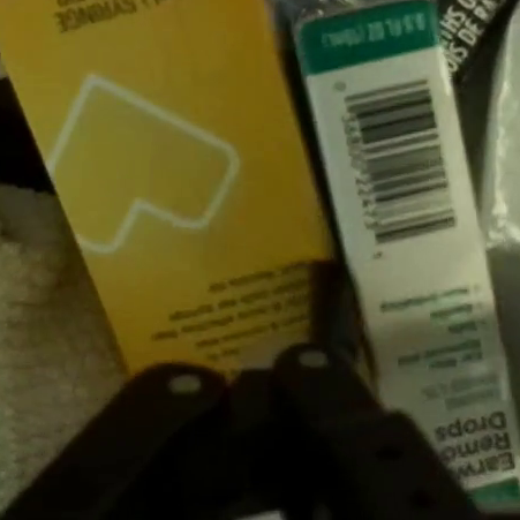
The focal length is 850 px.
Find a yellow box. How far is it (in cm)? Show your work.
Location: (134, 31)
Edge pixels: (57, 193), (296, 122)
Span in the image = √((296 − 57)² + (193 − 122)²) = 249 px
Real span ≈ 4.6 cm
Distance = focal length × real span ÷ span in the image = 850 × 4.6 ÷ 249 = 15.7 cm
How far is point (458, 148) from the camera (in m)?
0.154
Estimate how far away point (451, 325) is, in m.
0.163
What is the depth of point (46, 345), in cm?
17.4
